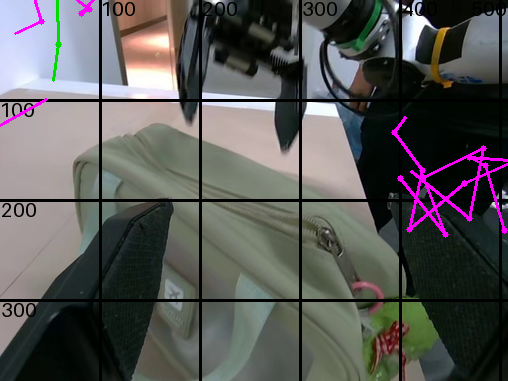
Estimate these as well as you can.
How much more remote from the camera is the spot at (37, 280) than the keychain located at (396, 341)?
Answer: Approximately 12.0 cm.
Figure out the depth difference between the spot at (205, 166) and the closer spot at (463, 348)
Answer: Approximately 16.4 cm.
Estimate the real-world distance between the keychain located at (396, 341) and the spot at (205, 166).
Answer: My estimate is 17.0 cm.
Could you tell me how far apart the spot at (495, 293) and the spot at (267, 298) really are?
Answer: Approximately 11.0 cm.
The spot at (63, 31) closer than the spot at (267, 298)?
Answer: no
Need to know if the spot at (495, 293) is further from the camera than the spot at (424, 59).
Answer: no
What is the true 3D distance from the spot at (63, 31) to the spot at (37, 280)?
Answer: 83.9 cm or so.
